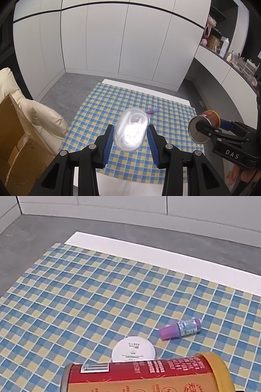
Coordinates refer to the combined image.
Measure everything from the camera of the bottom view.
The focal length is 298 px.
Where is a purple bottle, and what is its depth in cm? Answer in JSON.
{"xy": [181, 328], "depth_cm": 40.4}
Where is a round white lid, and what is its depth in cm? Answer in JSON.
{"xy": [133, 348], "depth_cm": 38.9}
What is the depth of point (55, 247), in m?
0.571
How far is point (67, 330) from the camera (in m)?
0.434
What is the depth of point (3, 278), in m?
1.234
